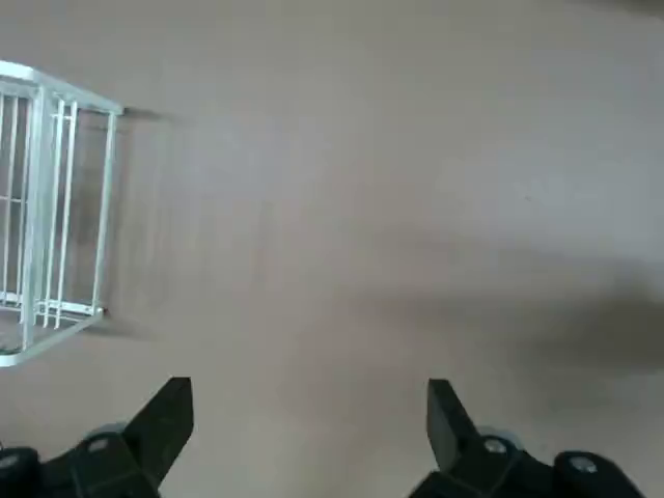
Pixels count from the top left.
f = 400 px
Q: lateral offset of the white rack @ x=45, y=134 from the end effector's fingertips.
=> left: 30.4 cm
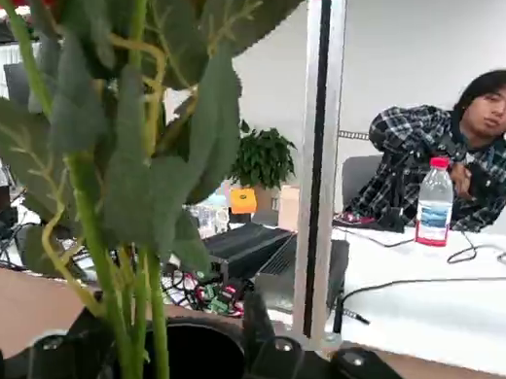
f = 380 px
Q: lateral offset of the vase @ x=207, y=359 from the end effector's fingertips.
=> right: 1.2 cm
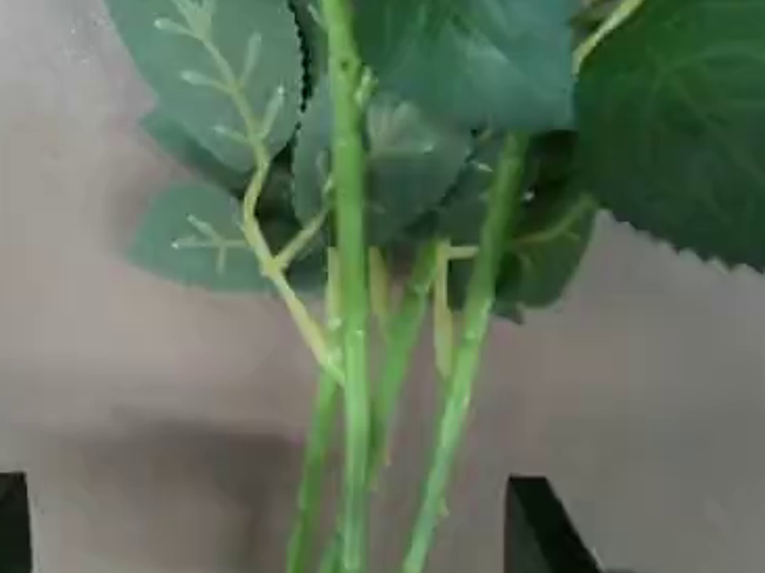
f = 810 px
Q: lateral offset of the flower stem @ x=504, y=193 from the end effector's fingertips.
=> right: 4.0 cm
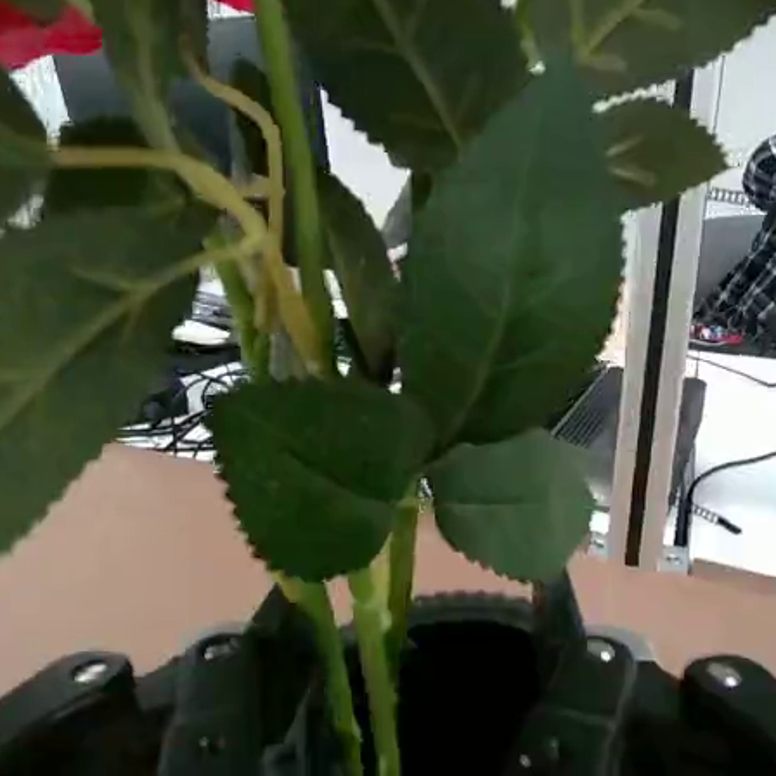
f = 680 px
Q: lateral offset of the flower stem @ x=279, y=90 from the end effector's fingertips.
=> left: 1.7 cm
